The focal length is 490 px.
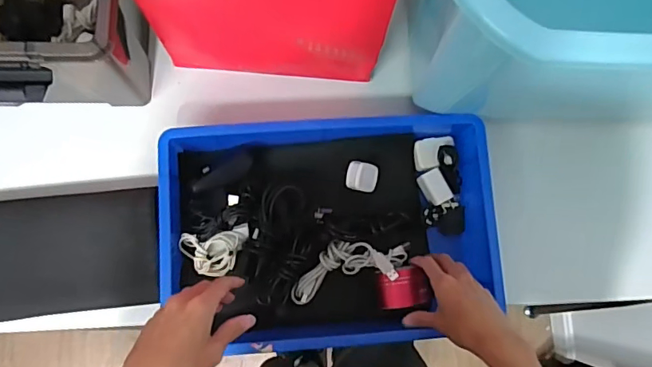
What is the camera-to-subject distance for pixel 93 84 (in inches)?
26.27

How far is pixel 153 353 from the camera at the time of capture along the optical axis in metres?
0.419

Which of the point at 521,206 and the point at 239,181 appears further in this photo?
the point at 521,206

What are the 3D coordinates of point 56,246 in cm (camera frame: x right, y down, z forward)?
(-36.0, 8.5, 65.3)

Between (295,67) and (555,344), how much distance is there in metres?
1.191

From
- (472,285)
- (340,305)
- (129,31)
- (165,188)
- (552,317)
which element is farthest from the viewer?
(552,317)

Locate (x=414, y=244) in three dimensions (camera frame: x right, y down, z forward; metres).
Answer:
(0.126, 0.087, 0.695)

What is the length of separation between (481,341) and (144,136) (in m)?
0.555

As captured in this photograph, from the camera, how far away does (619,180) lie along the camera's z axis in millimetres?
720

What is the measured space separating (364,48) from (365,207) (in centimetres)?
21.7

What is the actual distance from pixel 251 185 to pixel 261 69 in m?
0.180

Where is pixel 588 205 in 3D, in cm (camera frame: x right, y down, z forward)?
(40.1, 3.4, 74.2)

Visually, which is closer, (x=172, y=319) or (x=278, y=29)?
(x=172, y=319)

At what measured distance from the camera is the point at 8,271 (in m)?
0.648

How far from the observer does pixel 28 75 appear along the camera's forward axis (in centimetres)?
51.0

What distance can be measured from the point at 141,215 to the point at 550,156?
60.3 cm

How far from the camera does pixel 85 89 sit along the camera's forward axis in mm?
666

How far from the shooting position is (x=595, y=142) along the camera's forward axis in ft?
2.357

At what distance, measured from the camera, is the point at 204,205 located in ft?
2.088

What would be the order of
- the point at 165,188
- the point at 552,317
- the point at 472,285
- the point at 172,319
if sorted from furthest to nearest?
1. the point at 552,317
2. the point at 165,188
3. the point at 472,285
4. the point at 172,319

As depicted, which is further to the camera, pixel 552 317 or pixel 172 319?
pixel 552 317

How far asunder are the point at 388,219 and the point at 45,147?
1.746 ft

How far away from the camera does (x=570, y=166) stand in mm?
739
